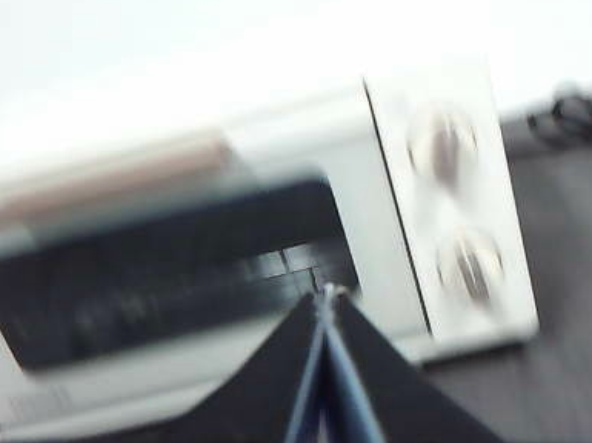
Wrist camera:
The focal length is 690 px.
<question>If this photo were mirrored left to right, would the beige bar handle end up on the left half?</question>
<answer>no</answer>
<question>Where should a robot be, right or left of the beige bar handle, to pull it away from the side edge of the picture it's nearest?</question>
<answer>right</answer>
